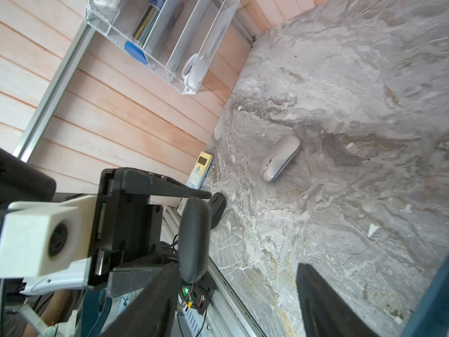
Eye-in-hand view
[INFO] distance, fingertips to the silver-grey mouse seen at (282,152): 0.328 m.
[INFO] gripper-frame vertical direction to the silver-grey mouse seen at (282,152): Down.
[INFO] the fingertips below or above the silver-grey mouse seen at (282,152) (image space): Below.
